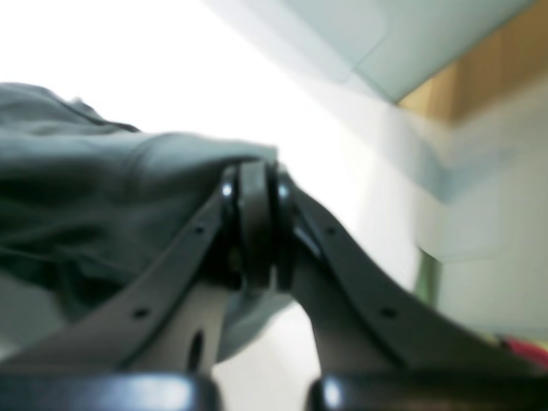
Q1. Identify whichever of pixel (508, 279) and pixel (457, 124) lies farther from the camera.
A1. pixel (457, 124)

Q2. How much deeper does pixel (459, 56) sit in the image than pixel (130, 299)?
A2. 39.8cm

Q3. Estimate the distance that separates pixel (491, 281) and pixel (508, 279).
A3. 2.2cm

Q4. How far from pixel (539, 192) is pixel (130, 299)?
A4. 52.5cm

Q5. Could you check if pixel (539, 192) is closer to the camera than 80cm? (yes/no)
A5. yes

